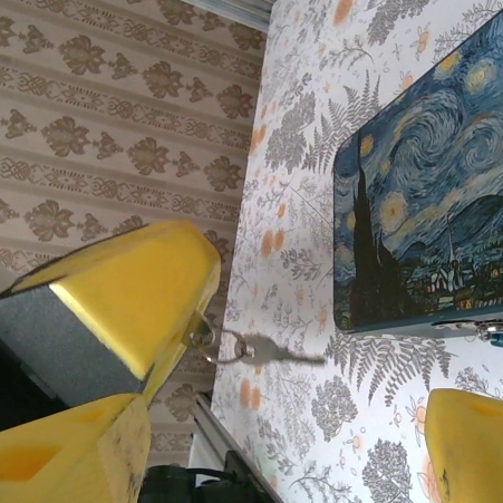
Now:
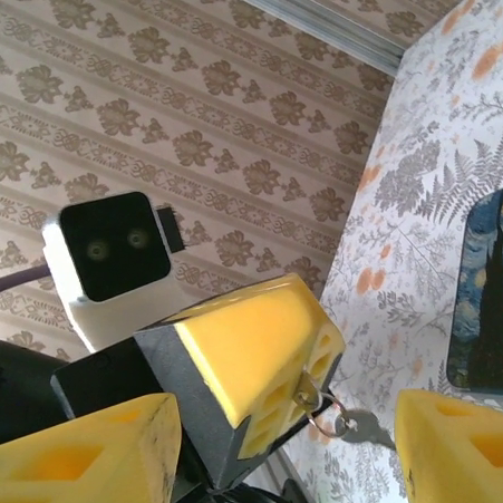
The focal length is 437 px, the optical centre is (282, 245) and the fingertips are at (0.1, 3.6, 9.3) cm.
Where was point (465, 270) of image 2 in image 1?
[338, 215]
